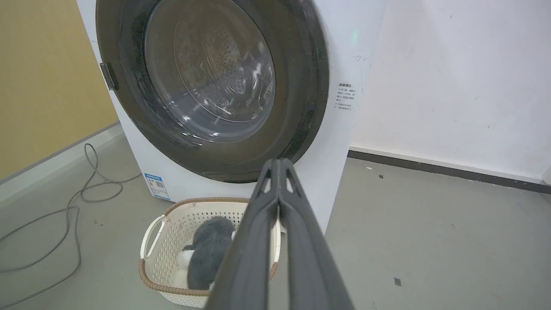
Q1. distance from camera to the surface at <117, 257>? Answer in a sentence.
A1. The surface at <117, 257> appears at a camera distance of 60.8 centimeters.

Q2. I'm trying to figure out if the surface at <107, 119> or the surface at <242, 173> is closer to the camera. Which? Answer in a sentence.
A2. For the surface at <107, 119> versus the surface at <242, 173>, closer to the camera is the surface at <242, 173>.

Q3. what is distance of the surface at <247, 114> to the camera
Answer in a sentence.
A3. From the viewpoint of this photo, the surface at <247, 114> is 49.8 centimeters away.

